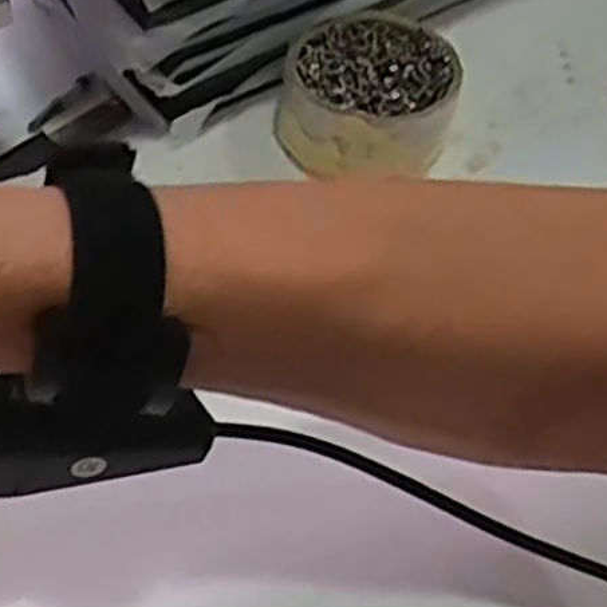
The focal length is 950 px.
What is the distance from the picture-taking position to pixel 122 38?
1.544 feet

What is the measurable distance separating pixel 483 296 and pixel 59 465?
0.123 metres

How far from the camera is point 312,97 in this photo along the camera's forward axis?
0.475 m

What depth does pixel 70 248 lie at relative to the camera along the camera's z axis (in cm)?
20.7

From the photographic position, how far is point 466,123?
1.751ft

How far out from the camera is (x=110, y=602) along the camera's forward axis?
32.0cm

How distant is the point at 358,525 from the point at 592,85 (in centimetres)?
32.1

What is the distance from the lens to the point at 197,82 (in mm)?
501

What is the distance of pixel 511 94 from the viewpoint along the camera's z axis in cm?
56.0

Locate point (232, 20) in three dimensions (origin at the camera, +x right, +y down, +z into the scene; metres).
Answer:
(-0.037, -0.140, 0.499)

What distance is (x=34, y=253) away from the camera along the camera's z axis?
0.203 metres

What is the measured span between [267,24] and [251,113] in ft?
0.141

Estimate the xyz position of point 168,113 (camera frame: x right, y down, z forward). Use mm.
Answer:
(-71, -97, 504)

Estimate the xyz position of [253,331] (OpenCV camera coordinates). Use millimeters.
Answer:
(-12, 7, 230)

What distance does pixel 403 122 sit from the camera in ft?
1.544

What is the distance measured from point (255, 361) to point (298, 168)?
27.5cm
